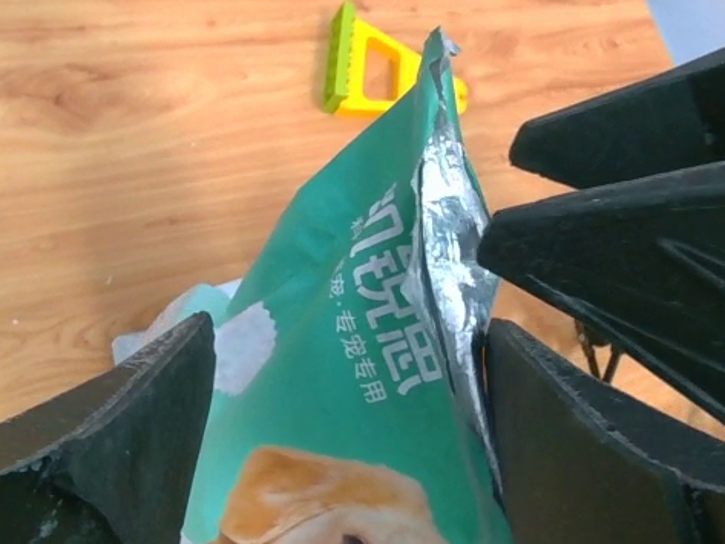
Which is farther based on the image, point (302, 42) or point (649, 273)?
point (302, 42)

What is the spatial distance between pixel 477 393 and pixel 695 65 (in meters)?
0.102

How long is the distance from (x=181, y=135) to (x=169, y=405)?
17.00 inches

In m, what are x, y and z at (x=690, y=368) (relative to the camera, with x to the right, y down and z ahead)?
(0.068, 0.020, 0.137)

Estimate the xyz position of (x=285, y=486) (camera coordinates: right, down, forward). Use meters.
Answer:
(-0.024, 0.068, 0.212)

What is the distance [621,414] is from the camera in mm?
93

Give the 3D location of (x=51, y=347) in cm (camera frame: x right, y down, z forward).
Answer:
(-20.5, 4.9, 43.3)

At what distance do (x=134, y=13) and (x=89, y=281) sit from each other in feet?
0.732

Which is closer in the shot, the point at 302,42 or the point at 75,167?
the point at 75,167

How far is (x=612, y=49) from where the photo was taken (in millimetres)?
747

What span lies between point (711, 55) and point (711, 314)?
0.247ft

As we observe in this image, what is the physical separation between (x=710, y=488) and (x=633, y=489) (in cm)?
1.2

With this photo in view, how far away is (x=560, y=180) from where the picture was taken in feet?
0.623

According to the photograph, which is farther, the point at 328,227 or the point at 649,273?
the point at 328,227

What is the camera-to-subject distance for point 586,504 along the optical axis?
88mm

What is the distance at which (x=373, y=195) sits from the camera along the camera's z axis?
18.8 centimetres

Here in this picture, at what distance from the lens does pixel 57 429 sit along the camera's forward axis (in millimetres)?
84

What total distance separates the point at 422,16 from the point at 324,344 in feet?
1.730

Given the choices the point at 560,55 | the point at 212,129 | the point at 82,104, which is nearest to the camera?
the point at 82,104

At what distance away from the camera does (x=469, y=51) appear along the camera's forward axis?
2.150 feet

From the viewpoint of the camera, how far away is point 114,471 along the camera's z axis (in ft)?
0.283

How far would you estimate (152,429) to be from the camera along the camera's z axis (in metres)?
0.102

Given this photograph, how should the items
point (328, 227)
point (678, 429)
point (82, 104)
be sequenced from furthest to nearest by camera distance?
point (82, 104) → point (328, 227) → point (678, 429)
